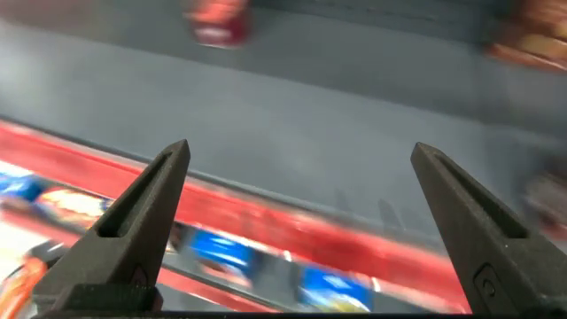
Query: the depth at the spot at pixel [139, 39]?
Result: In camera coordinates, the spot at pixel [139, 39] has a depth of 0.34 m.
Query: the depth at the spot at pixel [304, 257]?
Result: In camera coordinates, the spot at pixel [304, 257] has a depth of 0.21 m.
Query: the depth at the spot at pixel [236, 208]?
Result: In camera coordinates, the spot at pixel [236, 208] has a depth of 0.21 m.
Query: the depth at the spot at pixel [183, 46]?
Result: In camera coordinates, the spot at pixel [183, 46] has a depth of 0.33 m.
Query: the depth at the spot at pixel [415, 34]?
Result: In camera coordinates, the spot at pixel [415, 34] has a depth of 0.35 m.
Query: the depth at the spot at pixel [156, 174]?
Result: In camera coordinates, the spot at pixel [156, 174] has a depth of 0.10 m.
